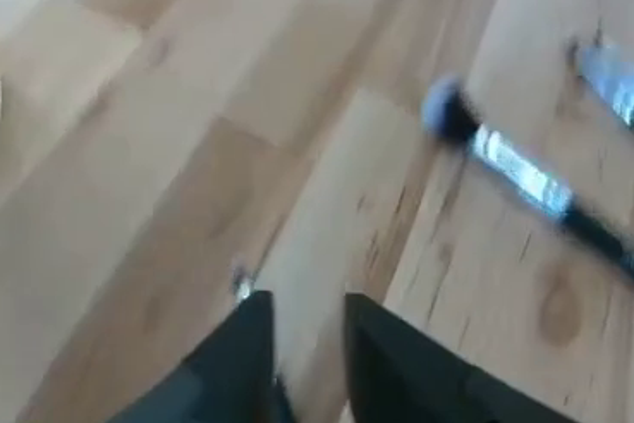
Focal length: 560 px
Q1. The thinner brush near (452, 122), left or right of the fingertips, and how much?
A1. Looks like 6.7 centimetres to the right.

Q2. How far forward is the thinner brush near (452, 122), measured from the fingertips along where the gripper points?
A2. About 13.6 centimetres.

